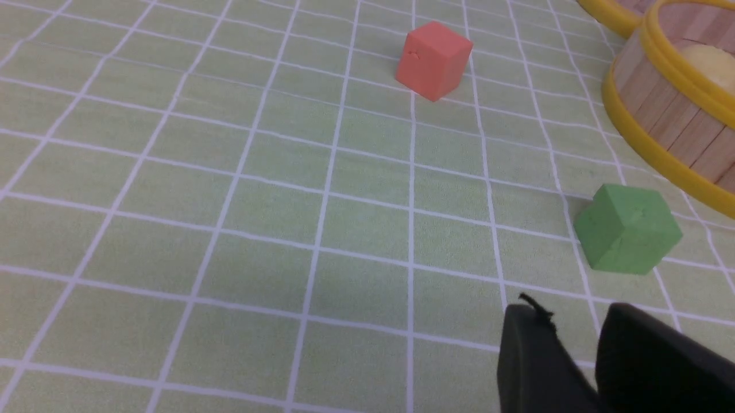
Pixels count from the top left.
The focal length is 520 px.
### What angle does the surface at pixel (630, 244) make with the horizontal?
89°

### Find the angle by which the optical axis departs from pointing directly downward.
46°

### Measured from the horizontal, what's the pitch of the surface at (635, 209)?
2°

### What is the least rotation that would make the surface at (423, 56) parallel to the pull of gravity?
0°

